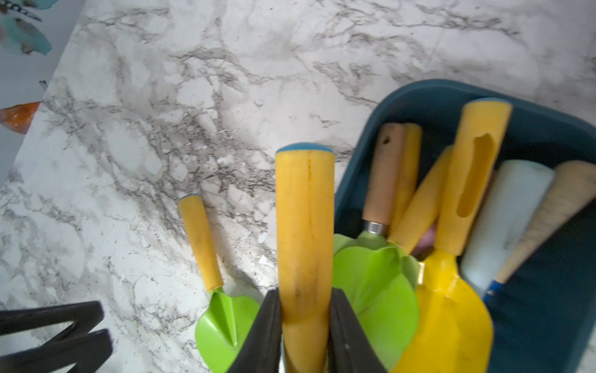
Suppose someone pokes the yellow handle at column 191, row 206 so it slides right in the picture; does it go toward the centre or away from the centre of the frame? toward the centre
Suppose the arm on whichever side of the frame is closer handles the yellow handle. Is that the right-side arm? no
